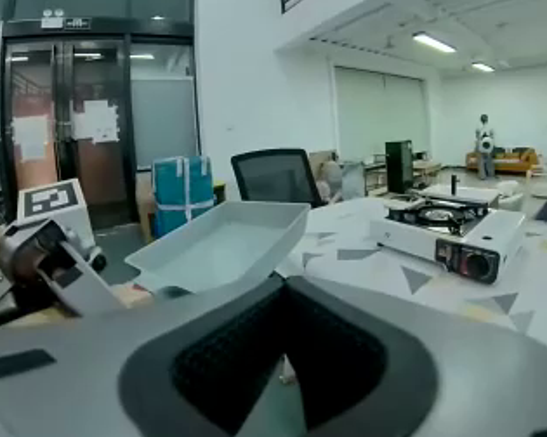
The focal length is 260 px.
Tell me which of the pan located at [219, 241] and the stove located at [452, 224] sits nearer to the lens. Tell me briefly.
The pan is closest.
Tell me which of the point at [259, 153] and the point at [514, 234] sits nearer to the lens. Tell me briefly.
The point at [514, 234] is closest.
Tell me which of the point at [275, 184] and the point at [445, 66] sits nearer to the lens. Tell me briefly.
The point at [275, 184] is closest.
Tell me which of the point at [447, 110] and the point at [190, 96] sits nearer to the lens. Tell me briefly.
The point at [190, 96] is closest.
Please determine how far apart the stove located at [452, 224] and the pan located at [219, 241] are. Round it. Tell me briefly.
The distance is about 0.5 meters.
